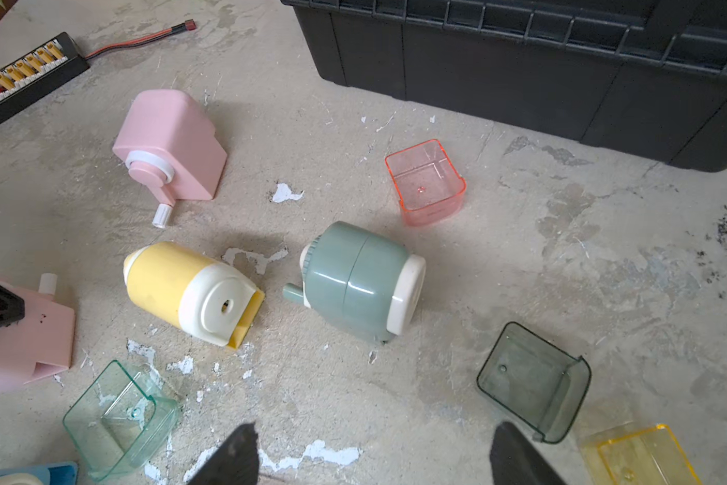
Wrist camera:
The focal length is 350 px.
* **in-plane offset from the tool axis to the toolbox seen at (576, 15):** 5 inches to the right, then 4 inches up
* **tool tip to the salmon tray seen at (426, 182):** 10 inches
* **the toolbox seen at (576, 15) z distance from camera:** 9 inches
